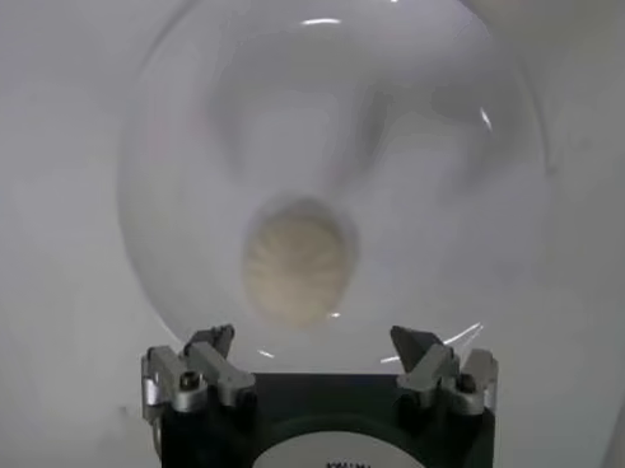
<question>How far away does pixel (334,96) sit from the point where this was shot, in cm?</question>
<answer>32.1 cm.</answer>
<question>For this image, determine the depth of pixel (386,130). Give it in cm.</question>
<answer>Its depth is about 32.9 cm.</answer>
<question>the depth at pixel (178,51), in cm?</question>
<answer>I'd say 29.3 cm.</answer>
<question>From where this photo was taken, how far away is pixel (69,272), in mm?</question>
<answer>The depth is 326 mm.</answer>
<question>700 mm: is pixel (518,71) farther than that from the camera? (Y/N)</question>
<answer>N</answer>
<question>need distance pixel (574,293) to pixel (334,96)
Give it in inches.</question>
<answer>approx 10.0 in</answer>
